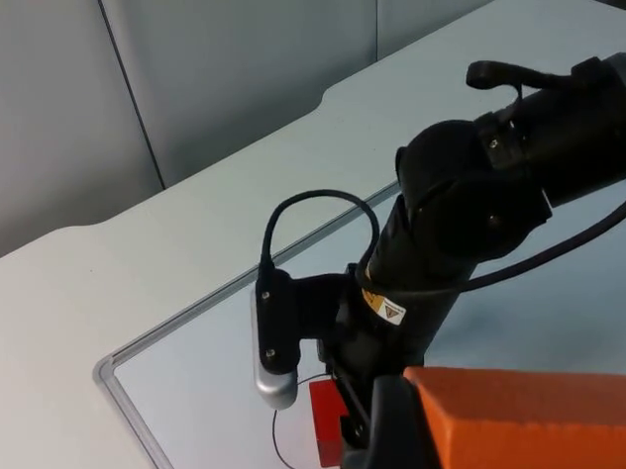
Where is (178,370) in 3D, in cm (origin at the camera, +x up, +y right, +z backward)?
(-12.6, -12.4, -56.3)

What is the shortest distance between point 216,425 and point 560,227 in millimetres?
406

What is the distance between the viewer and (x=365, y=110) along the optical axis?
0.850 metres

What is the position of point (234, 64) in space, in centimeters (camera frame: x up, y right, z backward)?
(22.6, -10.5, -81.5)

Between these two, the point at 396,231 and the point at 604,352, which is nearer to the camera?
the point at 396,231

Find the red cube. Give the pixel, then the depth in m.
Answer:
(324, 432), 0.448 m

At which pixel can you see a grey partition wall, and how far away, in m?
[244, 77], 0.836 m

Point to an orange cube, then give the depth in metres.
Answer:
(530, 414), 0.089 metres

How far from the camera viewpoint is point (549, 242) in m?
0.633

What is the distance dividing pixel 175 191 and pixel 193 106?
0.414ft

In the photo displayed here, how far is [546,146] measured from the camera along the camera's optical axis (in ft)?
0.966

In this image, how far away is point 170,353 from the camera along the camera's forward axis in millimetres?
577

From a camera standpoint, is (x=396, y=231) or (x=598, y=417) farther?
(x=396, y=231)

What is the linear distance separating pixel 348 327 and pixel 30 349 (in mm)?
371

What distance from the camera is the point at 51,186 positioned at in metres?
0.747

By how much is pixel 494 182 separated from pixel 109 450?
1.307 feet

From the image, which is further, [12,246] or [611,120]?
[12,246]

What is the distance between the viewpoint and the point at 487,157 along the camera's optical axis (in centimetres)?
30.4

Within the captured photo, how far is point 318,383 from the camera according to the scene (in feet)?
1.558

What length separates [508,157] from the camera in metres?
0.300
